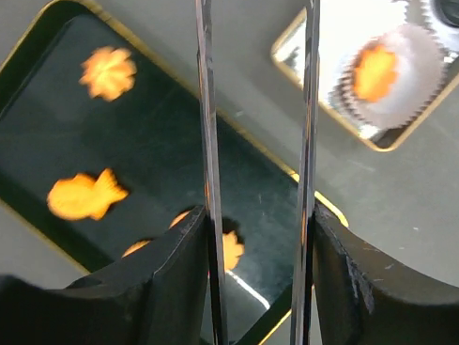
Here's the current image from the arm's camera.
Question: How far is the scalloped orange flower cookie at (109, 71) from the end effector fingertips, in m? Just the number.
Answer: 0.222

